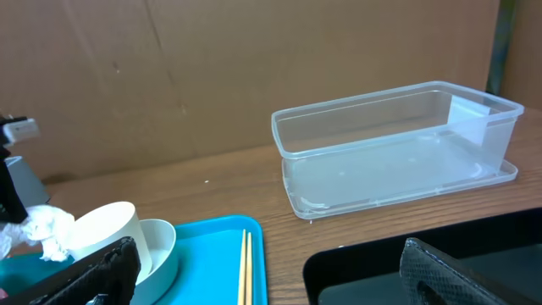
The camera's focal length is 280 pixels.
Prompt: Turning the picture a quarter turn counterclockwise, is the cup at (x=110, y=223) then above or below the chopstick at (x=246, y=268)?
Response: below

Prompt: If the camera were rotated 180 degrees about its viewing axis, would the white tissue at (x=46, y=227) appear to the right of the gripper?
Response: yes

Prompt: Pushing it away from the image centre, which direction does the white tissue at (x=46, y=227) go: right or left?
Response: left

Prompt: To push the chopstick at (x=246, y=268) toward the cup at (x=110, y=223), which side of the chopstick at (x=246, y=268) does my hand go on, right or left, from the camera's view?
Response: right

